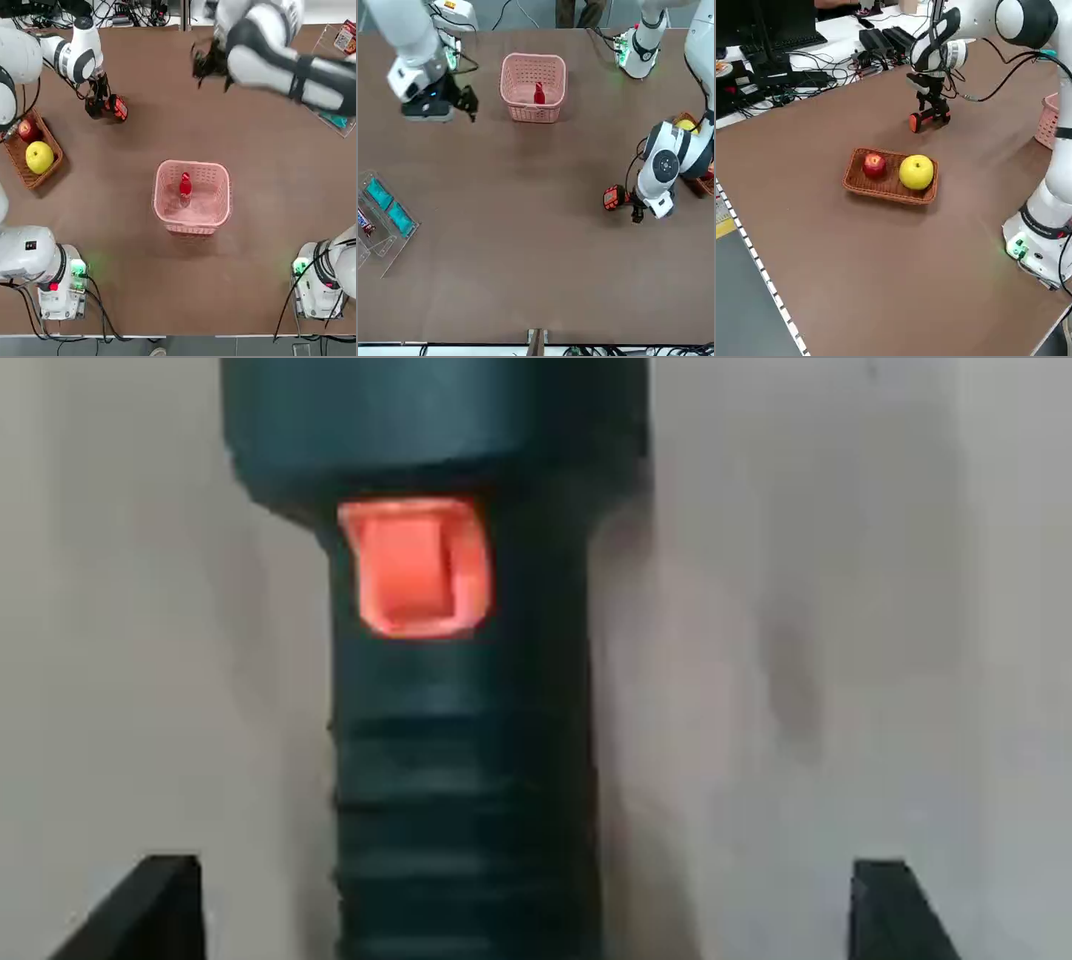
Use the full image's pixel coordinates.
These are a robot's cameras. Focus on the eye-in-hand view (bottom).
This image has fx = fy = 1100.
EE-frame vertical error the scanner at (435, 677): Up by 0.036 m.
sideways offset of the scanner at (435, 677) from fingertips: Left by 0.010 m.
